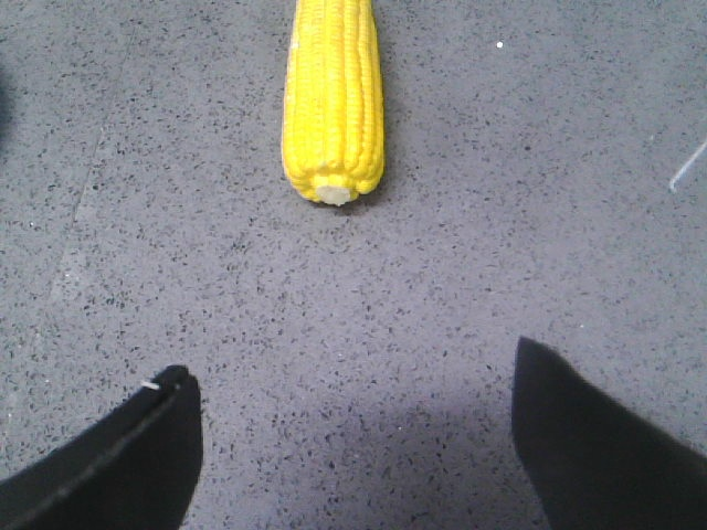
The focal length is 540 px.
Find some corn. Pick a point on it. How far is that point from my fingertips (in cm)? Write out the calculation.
Where the fingertips would meet: pixel (364, 401), depth ≈ 11.7 cm
Corn: pixel (333, 122), depth ≈ 25.5 cm
Ahead = object depth - fingertip depth = 25.5 - 11.7 = 13.8 cm
Right of the fingertips ≈ -1.1 cm
Down from the fingertips ≈ -9.3 cm
Total distance = √(ahead² + right² + down²) = √(13.8² + (-1.1)² + (-9.3)²) = 16.7 cm
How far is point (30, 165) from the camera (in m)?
0.29
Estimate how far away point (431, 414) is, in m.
0.24
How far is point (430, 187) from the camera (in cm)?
29.4
